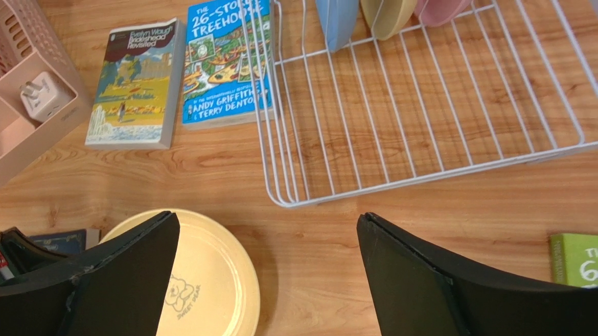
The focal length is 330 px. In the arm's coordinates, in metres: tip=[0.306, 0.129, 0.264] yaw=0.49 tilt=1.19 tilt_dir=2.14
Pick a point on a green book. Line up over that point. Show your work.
Green book: pixel (575, 260)
Going straight down, the gripper lands at: (315, 259)
Error right in the image ≈ 0.244 m
Error up in the image ≈ -0.009 m
Image right, in the arm's axes = (cos(yaw), sin(yaw)) = (cos(0.49), sin(0.49)) = (0.882, 0.471)
Image up, in the arm's axes = (-sin(yaw), cos(yaw)) = (-0.471, 0.882)
Move = error right * image right + error up * image up = 0.244 * (0.882, 0.471) + (-0.009) * (-0.471, 0.882) = (0.219, 0.107) m
Target = tip + move = (0.306, 0.129) + (0.219, 0.107) = (0.525, 0.236) m
Length of the move = sqrt(0.219^2 + 0.107^2) = 0.244 m
Lined up before the move (within 0.02 m)? 0.244 >= 0.02, so no
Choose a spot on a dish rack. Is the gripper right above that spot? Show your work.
Dish rack: pixel (420, 99)
Going straight down, the gripper lands at: (315, 259)
Error right in the image ≈ 0.139 m
Error up in the image ≈ 0.188 m
Image right, in the arm's axes = (cos(yaw), sin(yaw)) = (cos(0.49), sin(0.49)) = (0.882, 0.471)
Image up, in the arm's axes = (-sin(yaw), cos(yaw)) = (-0.471, 0.882)
Move = error right * image right + error up * image up = 0.139 * (0.882, 0.471) + 0.188 * (-0.471, 0.882) = (0.034, 0.231) m
Target = tip + move = (0.306, 0.129) + (0.034, 0.231) = (0.340, 0.360) m
Length of the move = sqrt(0.034^2 + 0.231^2) = 0.233 m
Lined up (within 0.02 m)? 0.233 >= 0.02, so no
